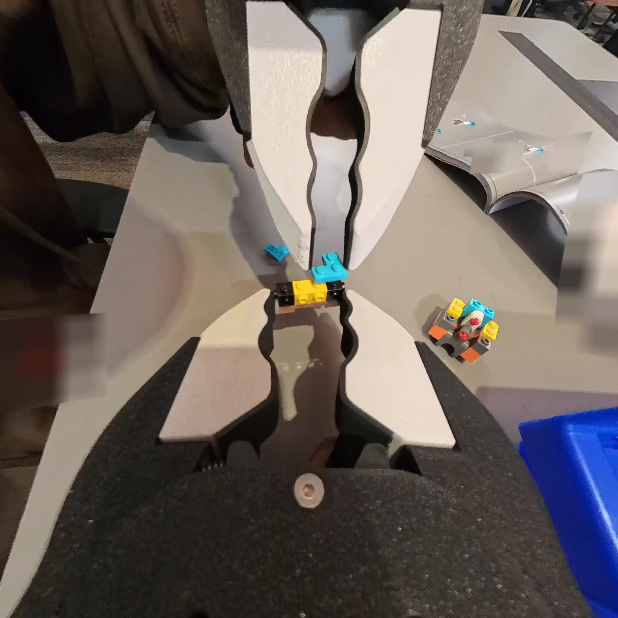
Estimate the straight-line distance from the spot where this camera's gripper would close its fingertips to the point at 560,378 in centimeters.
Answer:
18.3

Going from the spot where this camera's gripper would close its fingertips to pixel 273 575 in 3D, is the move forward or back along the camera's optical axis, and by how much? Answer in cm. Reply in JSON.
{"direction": "back", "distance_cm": 10.4}

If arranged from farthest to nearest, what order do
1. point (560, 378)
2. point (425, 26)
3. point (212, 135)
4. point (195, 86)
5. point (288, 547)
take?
point (212, 135) → point (195, 86) → point (560, 378) → point (425, 26) → point (288, 547)

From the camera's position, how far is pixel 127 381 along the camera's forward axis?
154 mm

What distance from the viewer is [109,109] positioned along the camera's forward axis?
238 millimetres

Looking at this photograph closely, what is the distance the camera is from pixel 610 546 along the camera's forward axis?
0.307 feet

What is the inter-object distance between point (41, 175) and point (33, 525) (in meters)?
0.236

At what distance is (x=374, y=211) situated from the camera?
0.108 metres

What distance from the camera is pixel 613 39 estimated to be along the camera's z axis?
1.528 m

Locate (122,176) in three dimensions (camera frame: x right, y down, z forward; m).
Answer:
(-0.969, -0.689, 1.345)

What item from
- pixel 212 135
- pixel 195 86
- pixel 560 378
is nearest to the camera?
pixel 560 378

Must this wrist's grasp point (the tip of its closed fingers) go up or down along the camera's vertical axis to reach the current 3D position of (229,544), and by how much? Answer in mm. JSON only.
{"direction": "down", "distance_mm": 47}

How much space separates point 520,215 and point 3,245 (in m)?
0.412

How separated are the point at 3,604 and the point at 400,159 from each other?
24.6 centimetres

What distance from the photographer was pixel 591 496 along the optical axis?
100 millimetres

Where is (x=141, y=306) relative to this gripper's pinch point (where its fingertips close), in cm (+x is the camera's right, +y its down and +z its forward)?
(-11.4, 0.7, 3.3)

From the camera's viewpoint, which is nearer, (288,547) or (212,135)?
(288,547)

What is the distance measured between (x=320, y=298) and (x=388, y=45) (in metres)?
0.097

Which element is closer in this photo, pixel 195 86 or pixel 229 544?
pixel 229 544

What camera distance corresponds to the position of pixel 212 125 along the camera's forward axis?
0.282 metres

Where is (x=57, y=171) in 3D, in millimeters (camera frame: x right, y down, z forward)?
(-1275, -697, 1314)

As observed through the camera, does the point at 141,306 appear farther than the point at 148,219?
No

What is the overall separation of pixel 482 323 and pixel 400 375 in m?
0.123

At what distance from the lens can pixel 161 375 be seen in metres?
0.078

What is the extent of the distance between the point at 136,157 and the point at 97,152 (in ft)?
0.683

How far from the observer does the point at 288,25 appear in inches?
3.52

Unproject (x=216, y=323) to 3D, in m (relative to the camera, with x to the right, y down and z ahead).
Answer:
(-0.036, 0.006, 0.100)
